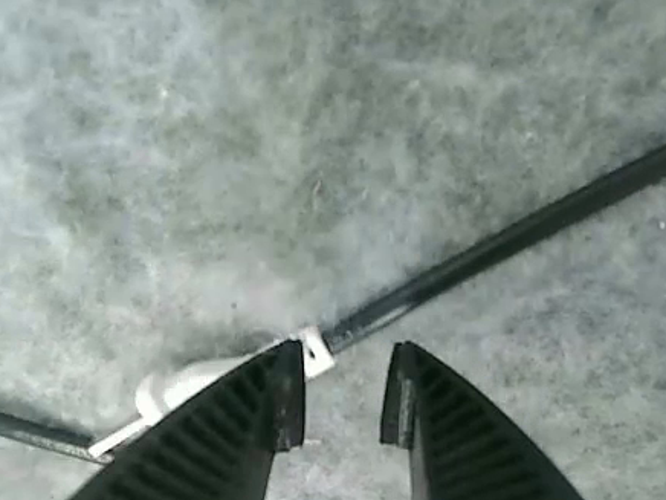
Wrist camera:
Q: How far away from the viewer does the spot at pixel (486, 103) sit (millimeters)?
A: I'd estimate 124 mm.
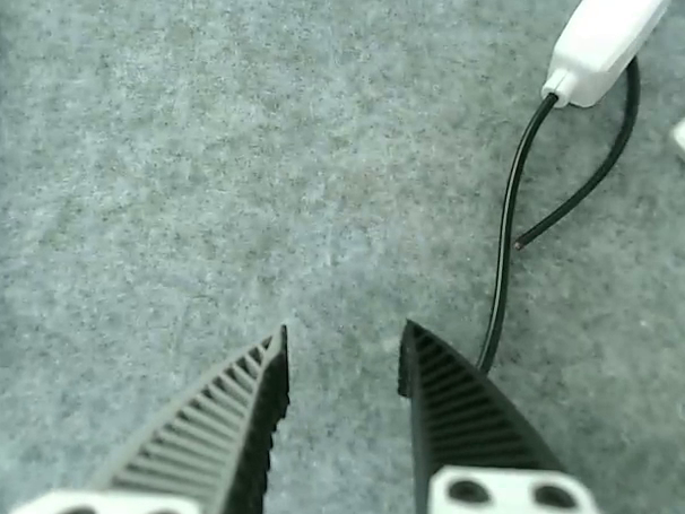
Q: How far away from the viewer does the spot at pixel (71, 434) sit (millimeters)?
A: I'd estimate 149 mm.
